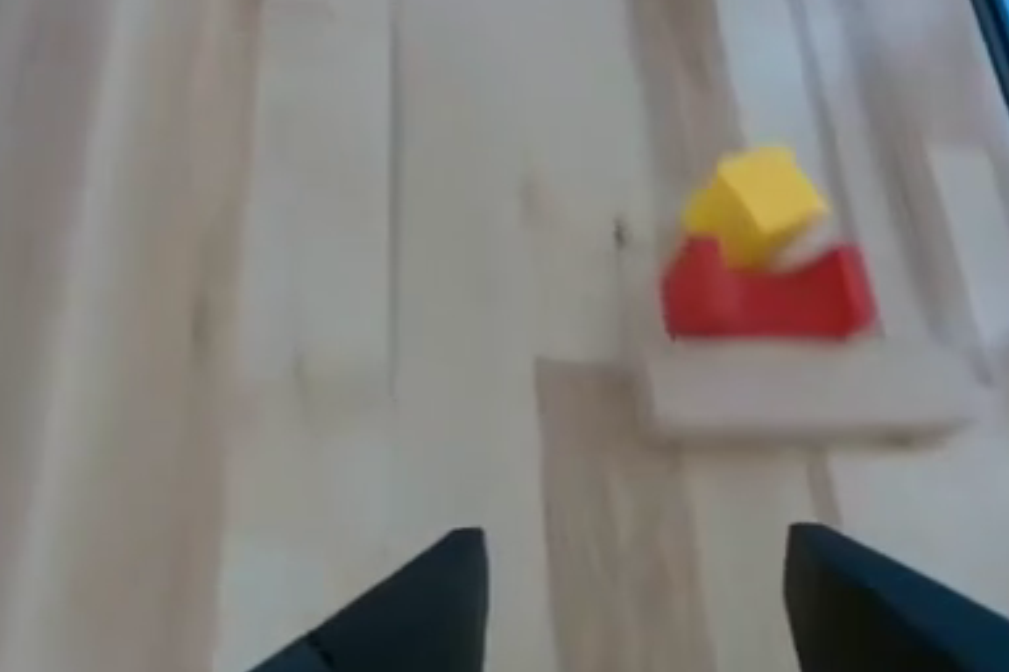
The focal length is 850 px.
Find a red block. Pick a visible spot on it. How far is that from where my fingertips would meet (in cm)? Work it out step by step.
Where the fingertips would meet: at (636, 567), depth ≈ 11.0 cm
Red block: at (726, 303), depth ≈ 26.2 cm
Forward = object depth − fingertip depth = 26.2 − 11.0 = 15.2 cm
Right of the fingertips ≈ 4.2 cm
Down from the fingertips ≈ -5.5 cm
Distance = √(forward² + right² + down²) = √(15.2² + 4.2² + (-5.5)²) = 16.7 cm
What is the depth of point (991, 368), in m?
0.32
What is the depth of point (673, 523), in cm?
25.8
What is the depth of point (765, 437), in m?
0.27
